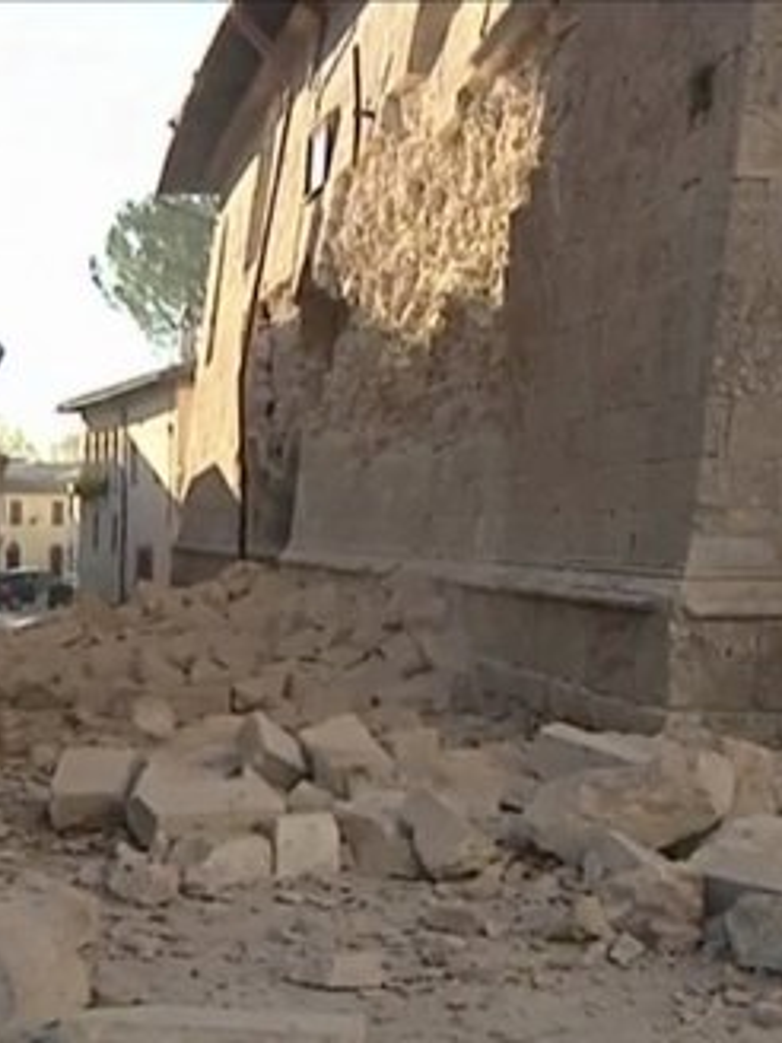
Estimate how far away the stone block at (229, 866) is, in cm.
607.8
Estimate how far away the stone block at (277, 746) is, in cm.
719.5
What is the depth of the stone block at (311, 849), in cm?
620.7
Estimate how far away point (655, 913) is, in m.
5.410
